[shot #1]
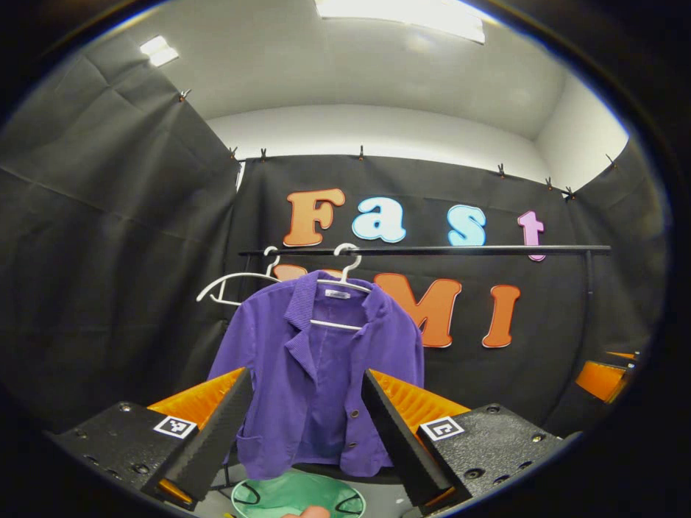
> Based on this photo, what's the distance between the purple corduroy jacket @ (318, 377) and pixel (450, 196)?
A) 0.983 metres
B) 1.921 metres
A
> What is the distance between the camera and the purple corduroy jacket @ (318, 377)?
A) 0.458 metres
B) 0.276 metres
A
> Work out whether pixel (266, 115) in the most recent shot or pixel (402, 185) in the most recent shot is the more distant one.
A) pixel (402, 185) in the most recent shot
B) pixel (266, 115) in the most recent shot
B
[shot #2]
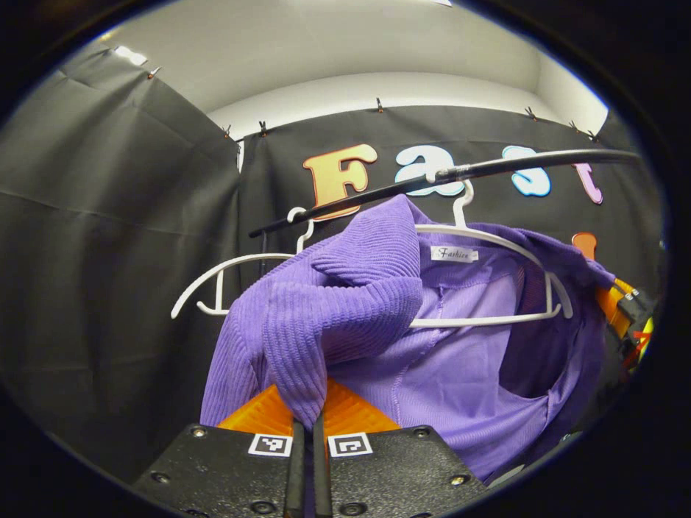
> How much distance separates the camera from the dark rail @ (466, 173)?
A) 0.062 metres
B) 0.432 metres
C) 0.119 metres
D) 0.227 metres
D
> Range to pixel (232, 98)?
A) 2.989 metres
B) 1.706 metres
B
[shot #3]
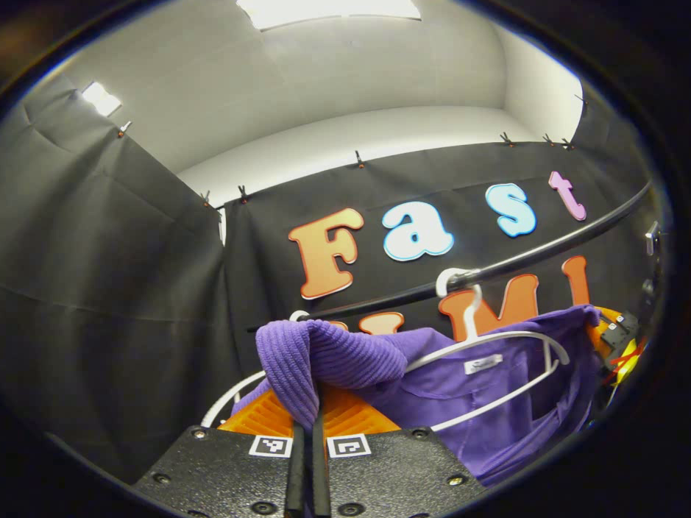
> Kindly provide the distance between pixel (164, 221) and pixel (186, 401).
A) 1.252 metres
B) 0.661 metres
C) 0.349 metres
B
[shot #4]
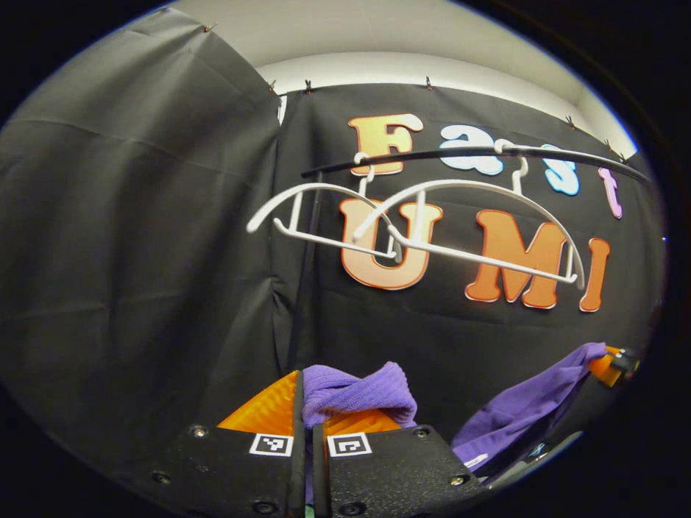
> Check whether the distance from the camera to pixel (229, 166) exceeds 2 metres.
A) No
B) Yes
A
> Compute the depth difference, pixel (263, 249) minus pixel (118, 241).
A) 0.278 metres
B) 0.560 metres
B
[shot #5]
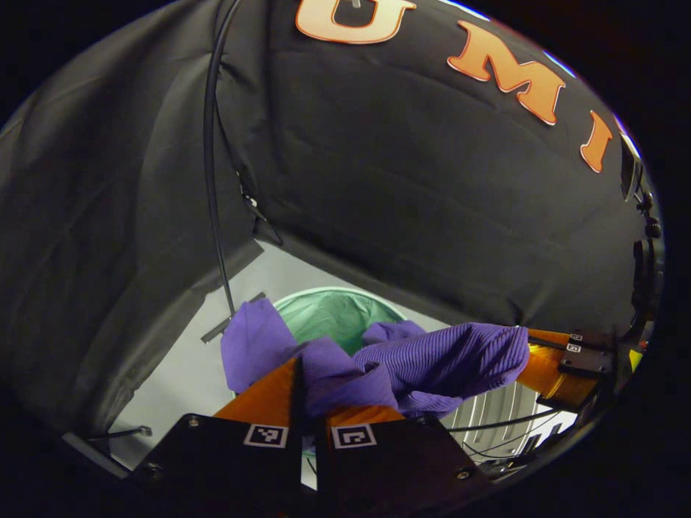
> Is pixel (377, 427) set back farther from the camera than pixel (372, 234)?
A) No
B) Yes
A
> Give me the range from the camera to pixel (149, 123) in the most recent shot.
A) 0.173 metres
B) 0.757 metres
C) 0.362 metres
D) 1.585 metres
C
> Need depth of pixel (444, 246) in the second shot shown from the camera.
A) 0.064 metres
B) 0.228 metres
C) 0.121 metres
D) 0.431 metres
B
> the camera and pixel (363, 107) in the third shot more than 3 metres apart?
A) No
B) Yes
A
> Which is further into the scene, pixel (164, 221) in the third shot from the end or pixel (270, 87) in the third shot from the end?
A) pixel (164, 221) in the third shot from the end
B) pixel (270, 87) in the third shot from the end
B
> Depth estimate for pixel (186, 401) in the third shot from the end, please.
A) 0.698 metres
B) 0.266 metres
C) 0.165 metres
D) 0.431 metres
D
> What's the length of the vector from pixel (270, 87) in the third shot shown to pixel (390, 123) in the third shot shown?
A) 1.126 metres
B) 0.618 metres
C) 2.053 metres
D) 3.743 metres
A
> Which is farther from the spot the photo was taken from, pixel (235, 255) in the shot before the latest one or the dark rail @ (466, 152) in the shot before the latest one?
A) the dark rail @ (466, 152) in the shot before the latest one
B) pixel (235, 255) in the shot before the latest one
B
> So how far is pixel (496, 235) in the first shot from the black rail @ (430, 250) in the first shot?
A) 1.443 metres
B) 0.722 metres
B
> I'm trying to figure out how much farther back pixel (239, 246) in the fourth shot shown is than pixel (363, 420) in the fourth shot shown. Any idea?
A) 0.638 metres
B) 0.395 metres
A
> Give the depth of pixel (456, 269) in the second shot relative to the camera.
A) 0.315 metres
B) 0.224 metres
B
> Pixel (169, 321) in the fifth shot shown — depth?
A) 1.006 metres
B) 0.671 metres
B
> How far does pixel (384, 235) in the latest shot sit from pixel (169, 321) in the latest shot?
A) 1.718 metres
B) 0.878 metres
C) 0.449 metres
B
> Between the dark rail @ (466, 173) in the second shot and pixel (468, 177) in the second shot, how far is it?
0.007 metres
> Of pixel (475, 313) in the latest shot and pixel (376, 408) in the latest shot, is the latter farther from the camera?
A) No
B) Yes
A
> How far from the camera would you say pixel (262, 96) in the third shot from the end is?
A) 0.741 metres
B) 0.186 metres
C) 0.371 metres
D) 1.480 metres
D
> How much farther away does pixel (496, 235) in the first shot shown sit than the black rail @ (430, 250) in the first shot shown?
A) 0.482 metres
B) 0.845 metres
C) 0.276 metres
A
